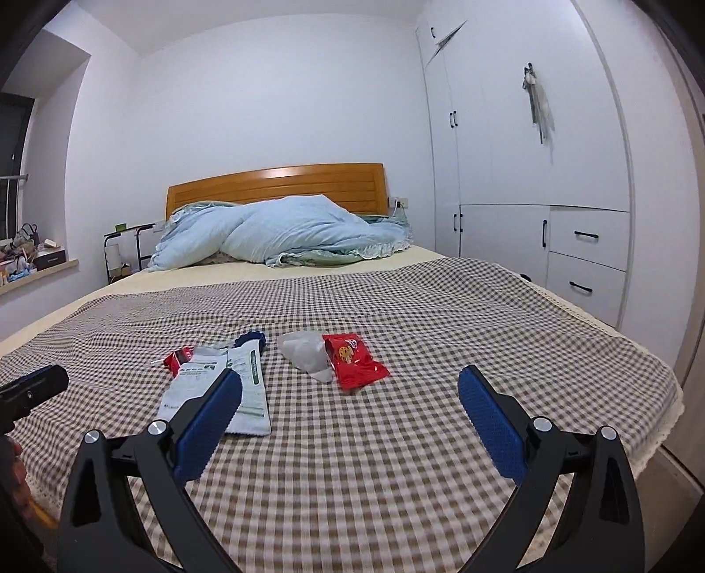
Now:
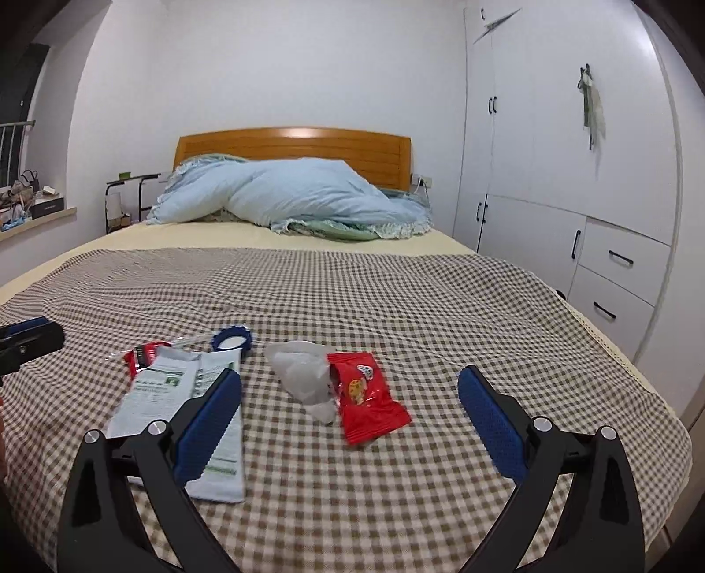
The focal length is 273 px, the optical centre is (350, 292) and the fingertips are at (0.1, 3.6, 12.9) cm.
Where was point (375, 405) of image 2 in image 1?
[360, 364]
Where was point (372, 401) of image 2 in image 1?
[359, 362]
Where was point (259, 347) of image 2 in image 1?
[272, 344]
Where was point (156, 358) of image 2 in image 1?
[192, 356]
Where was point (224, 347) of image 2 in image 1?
[245, 343]
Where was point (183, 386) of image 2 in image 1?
[218, 369]
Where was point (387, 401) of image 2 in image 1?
[371, 362]
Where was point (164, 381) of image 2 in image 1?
[203, 367]
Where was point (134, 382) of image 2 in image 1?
[179, 371]
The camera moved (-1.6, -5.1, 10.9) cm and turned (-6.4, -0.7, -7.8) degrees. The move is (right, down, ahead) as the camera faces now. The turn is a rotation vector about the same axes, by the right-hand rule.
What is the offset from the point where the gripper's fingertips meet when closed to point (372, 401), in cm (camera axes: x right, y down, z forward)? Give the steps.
Same point in image 1: (359, 362)
Lens distortion: too large to triangulate
Depth ≈ 24.1 cm
Right of the camera ≈ 2.1 cm
Down from the camera ≈ 10.3 cm
From the fingertips = (right, down, depth) - fingertips = (2.1, 10.3, 24.1) - (0.1, 3.6, 12.9) = (2.0, 6.7, 11.2) cm
Between the fingers? no
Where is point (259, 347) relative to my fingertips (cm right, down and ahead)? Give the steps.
Same point in image 1: (272, 344)
Lens distortion: small
Corrected for the turn = (272, 344) rotated by (6.4, 0.7, 7.8) degrees = (272, 302)
Parallax in y = 302 - 347 = -45 px
Pixels from centre = 302 - 292 = 10 px
Depth = (focal length * move down - pixels from centre * move ahead) / parallax = (273 * (-5.1) - 10 * 10.9) / (-45) = (-1392.3 - 109) / (-45) = -1501.3 / (-45) = 33.4 cm
Right of the camera ≈ -11.7 cm
Down from the camera ≈ 7.1 cm
From the fingertips = (right, down, depth) - fingertips = (-11.7, 7.1, 33.4) - (0.1, 3.6, 12.9) = (-11.8, 3.5, 20.5) cm
Between the fingers? no
